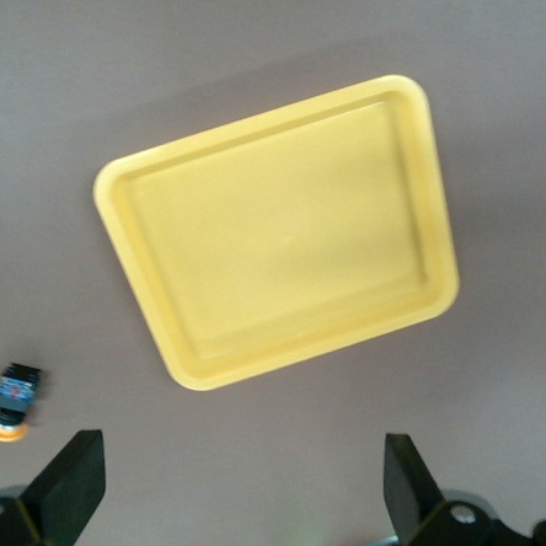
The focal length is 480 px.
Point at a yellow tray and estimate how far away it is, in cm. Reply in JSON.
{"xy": [279, 236], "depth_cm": 51.9}
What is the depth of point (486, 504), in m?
0.681
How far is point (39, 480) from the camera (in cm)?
11.9
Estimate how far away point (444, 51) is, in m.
0.478
